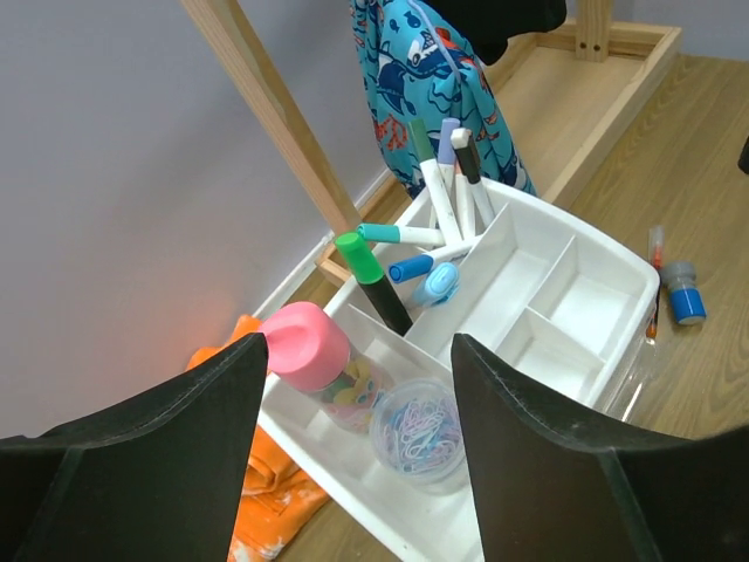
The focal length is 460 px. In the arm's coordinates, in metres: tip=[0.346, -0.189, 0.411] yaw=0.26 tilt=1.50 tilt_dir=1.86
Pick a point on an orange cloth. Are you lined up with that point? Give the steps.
Orange cloth: at (279, 500)
Going straight down, the gripper lands at: (454, 458)
Gap right in the picture ≈ -0.244 m
Gap up in the picture ≈ 0.030 m, ignoring height (the point only appears below the landing spot because of the viewpoint)
Picture right, in the arm's axes = (cos(yaw), sin(yaw)) = (cos(0.26), sin(0.26)) = (0.966, 0.257)
Picture up, in the arm's axes = (-sin(yaw), cos(yaw)) = (-0.257, 0.966)
Move = gap right · picture right + gap up · picture up = -0.244 · (0.966, 0.257) + 0.030 · (-0.257, 0.966) = (-0.243, -0.034) m
Goal = tip + move = (0.346, -0.189) + (-0.243, -0.034) = (0.103, -0.223) m
Length of the move = √((-0.243)² + (-0.034)²) = 0.245 m
Lined up (within 0.02 m)? 0.245 ≥ 0.02, so no
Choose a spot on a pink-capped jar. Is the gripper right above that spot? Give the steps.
Pink-capped jar: at (313, 356)
Going straight down, the gripper lands at: (454, 458)
Gap right in the picture ≈ -0.052 m
Gap up in the picture ≈ 0.034 m
Picture right, in the arm's axes = (cos(yaw), sin(yaw)) = (cos(0.26), sin(0.26)) = (0.966, 0.257)
Picture up, in the arm's axes = (-sin(yaw), cos(yaw)) = (-0.257, 0.966)
Move = gap right · picture right + gap up · picture up = -0.052 · (0.966, 0.257) + 0.034 · (-0.257, 0.966) = (-0.059, 0.019) m
Goal = tip + move = (0.346, -0.189) + (-0.059, 0.019) = (0.287, -0.170) m
Length of the move = √((-0.059)² + 0.019²) = 0.062 m
Lined up (within 0.02 m)? 0.062 ≥ 0.02, so no
